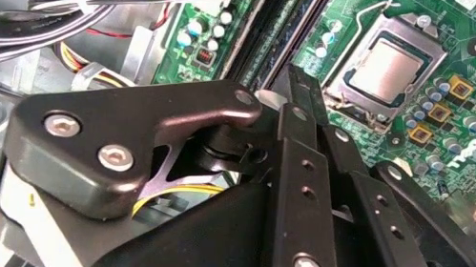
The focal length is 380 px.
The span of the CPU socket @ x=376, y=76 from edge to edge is 7cm.
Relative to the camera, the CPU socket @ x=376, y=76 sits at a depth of 22cm.
